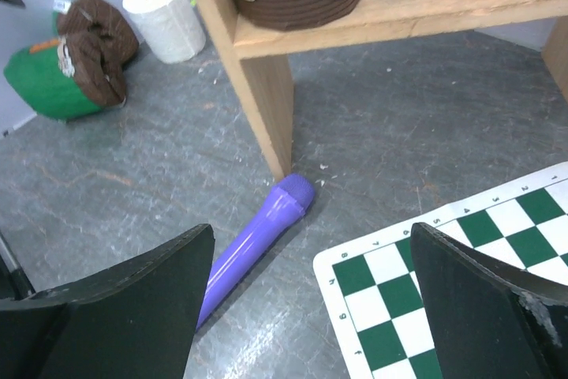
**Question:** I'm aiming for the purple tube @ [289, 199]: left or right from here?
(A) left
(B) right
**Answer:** A

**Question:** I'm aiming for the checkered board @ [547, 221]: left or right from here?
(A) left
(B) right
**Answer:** B

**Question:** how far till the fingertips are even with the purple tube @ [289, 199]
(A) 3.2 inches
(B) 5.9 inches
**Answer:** B

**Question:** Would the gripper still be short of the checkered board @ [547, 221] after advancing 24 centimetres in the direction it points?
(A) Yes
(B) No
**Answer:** B

